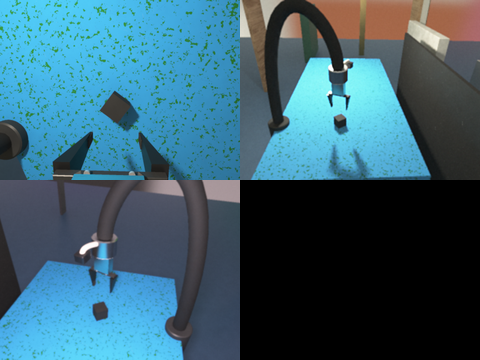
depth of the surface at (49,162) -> 284 millimeters
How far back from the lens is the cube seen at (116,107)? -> 219 millimeters
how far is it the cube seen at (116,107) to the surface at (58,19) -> 222 millimeters
